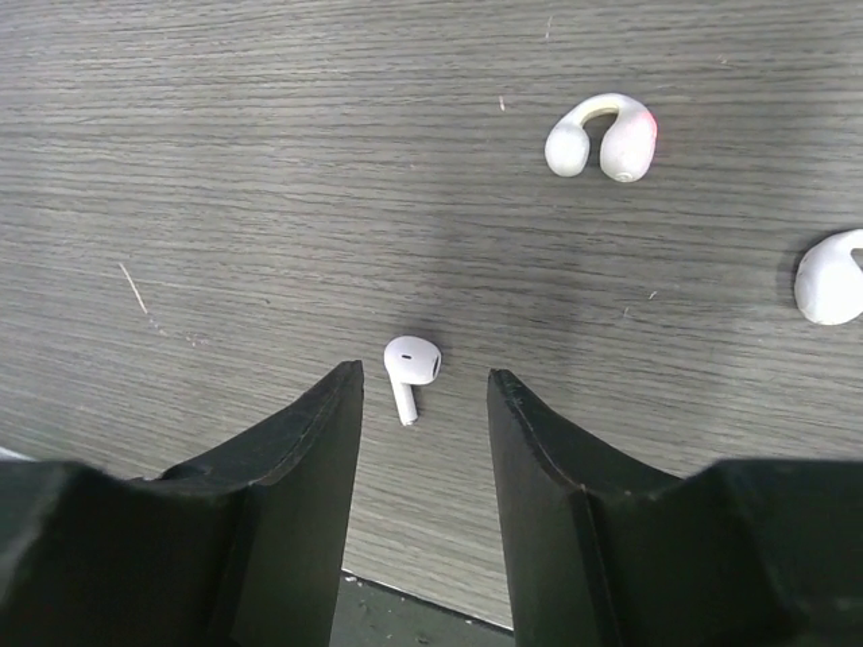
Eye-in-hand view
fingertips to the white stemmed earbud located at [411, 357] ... 18 mm.
